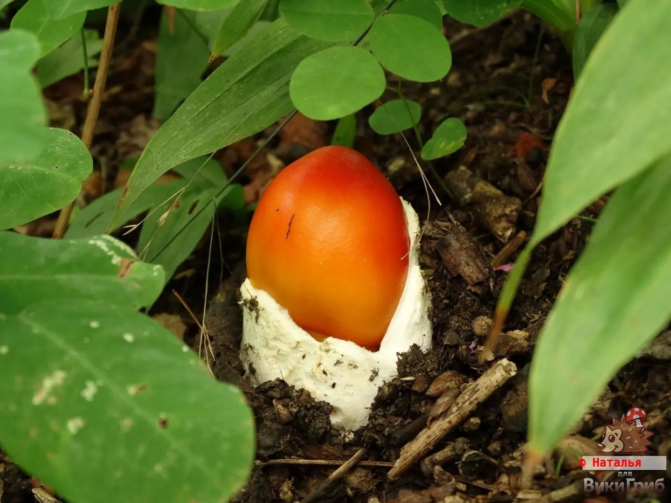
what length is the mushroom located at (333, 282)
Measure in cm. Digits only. 8.1
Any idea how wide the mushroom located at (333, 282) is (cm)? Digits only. 5.2
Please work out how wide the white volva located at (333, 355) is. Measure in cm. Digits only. 5.5
